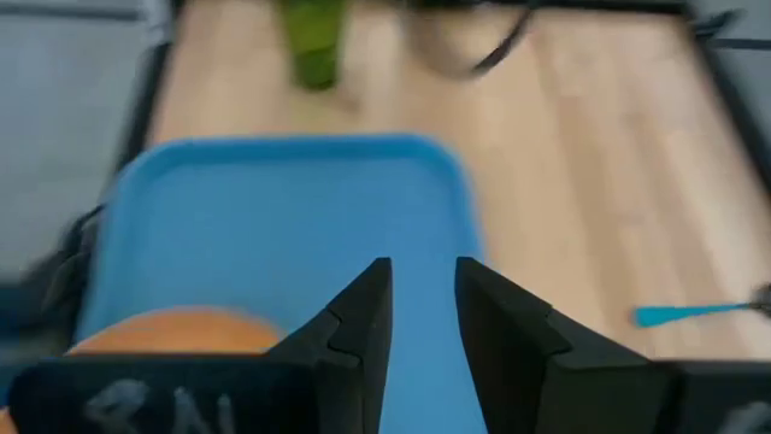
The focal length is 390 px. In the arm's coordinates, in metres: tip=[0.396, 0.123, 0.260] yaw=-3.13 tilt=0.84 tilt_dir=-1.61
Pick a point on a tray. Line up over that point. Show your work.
Tray: pixel (249, 221)
Where the gripper would land: (378, 378)
Gap right in the image ≈ -0.134 m
Gap up in the image ≈ 0.148 m
Image right, in the arm's axes = (cos(yaw), sin(yaw)) = (cos(-3.13), sin(-3.13)) = (-1.000, -0.012)
Image up, in the arm's axes = (-sin(yaw), cos(yaw)) = (0.012, -1.000)
Move = gap right × image right + gap up × image up = -0.134 × (-1.000, -0.012) + 0.148 × (0.012, -1.000) = (0.136, -0.146) m
Goal = tip + move = (0.396, 0.123) + (0.136, -0.146) = (0.532, -0.023) m
Distance to move = √(0.136² + (-0.146)²) = 0.200 m
Already lined up (within 0.02 m)? 0.200 ≥ 0.02, so no
